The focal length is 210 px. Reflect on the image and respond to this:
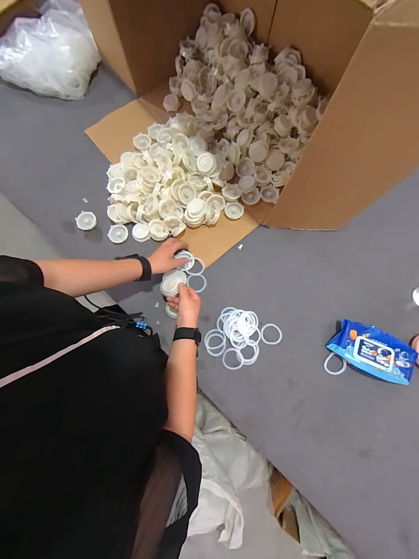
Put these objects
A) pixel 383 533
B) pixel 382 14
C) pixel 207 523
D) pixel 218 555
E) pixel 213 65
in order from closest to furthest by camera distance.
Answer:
pixel 382 14 → pixel 383 533 → pixel 207 523 → pixel 213 65 → pixel 218 555

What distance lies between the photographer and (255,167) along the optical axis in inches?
25.76

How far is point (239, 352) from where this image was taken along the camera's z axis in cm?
56.4

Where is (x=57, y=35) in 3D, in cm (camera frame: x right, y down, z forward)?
(-50.2, -80.6, 69.1)

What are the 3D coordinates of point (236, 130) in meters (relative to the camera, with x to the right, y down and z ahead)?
(0.086, -0.473, 0.663)

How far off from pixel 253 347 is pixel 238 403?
144mm

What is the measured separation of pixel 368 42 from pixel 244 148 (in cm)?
45.6

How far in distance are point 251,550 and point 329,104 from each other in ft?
5.823

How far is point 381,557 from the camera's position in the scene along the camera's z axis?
1.527 feet

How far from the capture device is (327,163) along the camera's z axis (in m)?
0.399

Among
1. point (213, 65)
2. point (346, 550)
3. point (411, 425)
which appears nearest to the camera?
point (411, 425)

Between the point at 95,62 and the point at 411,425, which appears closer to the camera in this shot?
the point at 411,425

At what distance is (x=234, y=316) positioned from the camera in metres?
0.579

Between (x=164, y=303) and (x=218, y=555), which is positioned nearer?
(x=164, y=303)

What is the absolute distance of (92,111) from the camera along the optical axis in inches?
31.11

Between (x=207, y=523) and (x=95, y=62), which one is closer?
(x=207, y=523)

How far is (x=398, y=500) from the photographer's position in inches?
19.52

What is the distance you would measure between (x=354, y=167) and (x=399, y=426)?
2.137 ft

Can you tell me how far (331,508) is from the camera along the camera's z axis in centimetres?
48.6

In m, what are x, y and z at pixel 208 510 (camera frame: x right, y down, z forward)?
(-0.003, 0.706, 0.641)

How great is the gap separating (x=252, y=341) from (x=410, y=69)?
545mm

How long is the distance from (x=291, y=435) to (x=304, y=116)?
82.6 centimetres

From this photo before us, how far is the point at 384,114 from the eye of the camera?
1.013 feet
